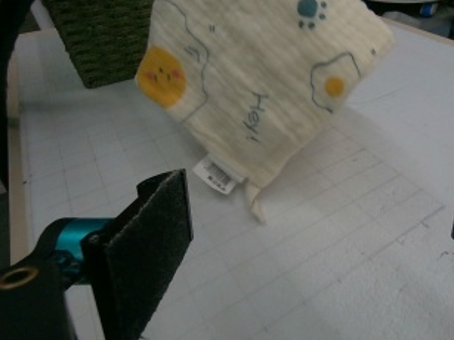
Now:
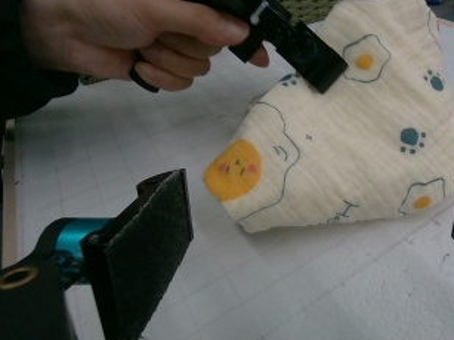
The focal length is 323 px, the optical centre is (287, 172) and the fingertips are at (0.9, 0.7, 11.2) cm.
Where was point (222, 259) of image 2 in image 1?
[226, 256]
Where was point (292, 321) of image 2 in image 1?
[292, 313]
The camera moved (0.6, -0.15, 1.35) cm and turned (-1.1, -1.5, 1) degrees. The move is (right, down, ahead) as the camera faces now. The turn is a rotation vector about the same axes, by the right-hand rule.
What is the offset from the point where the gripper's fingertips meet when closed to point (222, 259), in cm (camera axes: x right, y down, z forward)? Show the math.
In image 1: (226, 256)
Lens distortion: small
With the camera's turn undone = (226, 256) rotated by (1.1, 1.5, -1) degrees = (236, 250)
Parallax in x = 236 - 222 = 14 px
Pixels from centre = 236 - 287 = -51 px
Depth = (focal length * move right - pixels from centre * move ahead) / parallax = (323 * 0.6 - (-51) * 1.35) / 14 = (193.8 - (-68.85)) / 14 = 262.65 / 14 = 18.8 cm
Right of the camera = (x - centre x) * depth / focal length = (222 - 287) * 18.8 / 323 = -3.8 cm
Down from the camera = (y - centre y) * depth / focal length = (259 - 172) * 18.8 / 323 = 5.1 cm
From the fingertips = (right, down, depth) - fingertips = (-3.8, 5.1, 18.8) - (0.9, 0.7, 11.2) = (-4.7, 4.4, 7.6) cm
Between the fingers? no
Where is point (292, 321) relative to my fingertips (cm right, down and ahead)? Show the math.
In image 1: (292, 313)
Lens distortion: small
With the camera's turn undone = (292, 313) rotated by (1.1, 1.5, -1) degrees = (303, 306)
Parallax in y = 306 - 321 = -15 px
Pixels from centre = 306 - 172 = 134 px
Depth = (focal length * move down - pixels from centre * move ahead) / parallax = (323 * (-0.15) - 134 * 1.35) / (-15) = (-48.45 - 180.9) / (-15) = -229.35 / (-15) = 15.3 cm
Right of the camera = (x - centre x) * depth / focal length = (292 - 287) * 15.3 / 323 = 0.2 cm
Down from the camera = (y - centre y) * depth / focal length = (321 - 172) * 15.3 / 323 = 7.1 cm
From the fingertips = (right, down, depth) - fingertips = (0.2, 7.1, 15.3) - (0.9, 0.7, 11.2) = (-0.7, 6.4, 4.1) cm
Between the fingers? no
